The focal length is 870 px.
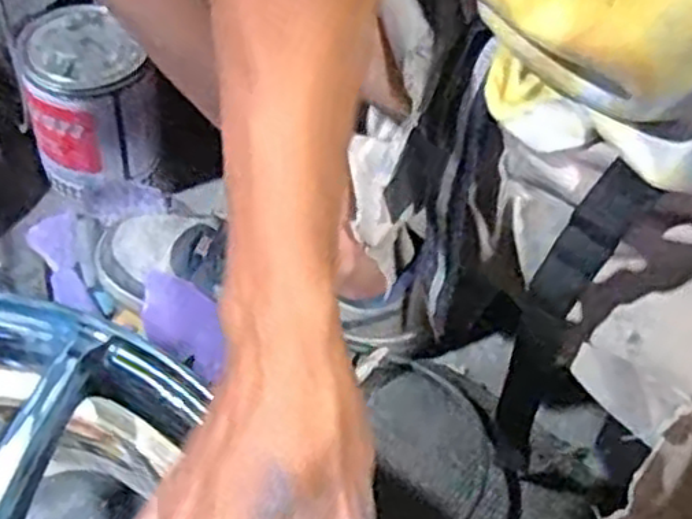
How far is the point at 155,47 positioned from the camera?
1.757 feet

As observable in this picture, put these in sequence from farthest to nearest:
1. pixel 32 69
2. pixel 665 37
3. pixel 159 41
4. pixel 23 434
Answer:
pixel 32 69, pixel 159 41, pixel 23 434, pixel 665 37

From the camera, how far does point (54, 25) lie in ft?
2.287

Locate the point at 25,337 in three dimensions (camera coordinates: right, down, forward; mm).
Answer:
(-175, 43, 466)

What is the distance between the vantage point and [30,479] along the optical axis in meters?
0.417

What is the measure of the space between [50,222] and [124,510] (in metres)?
0.259

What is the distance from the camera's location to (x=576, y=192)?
38.3 cm

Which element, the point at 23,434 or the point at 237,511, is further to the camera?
the point at 23,434

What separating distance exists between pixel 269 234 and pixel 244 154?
3.5 cm

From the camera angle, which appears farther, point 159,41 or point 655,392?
point 159,41

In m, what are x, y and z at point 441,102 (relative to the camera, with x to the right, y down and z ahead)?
(0.049, -0.081, 0.454)

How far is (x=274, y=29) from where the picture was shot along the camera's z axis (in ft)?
1.124

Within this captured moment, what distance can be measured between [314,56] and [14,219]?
501 mm

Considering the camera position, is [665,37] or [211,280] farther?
[211,280]

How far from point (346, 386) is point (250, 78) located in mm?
127

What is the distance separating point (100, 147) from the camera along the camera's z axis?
2.305 feet

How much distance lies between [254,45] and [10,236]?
1.508 ft

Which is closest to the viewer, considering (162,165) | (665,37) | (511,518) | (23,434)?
(665,37)

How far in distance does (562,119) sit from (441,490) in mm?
333

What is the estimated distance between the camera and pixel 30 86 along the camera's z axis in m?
0.673

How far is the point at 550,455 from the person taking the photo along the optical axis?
0.646 metres

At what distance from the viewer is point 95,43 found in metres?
0.689

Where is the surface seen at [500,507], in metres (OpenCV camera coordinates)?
(0.111, 0.179, 0.616)
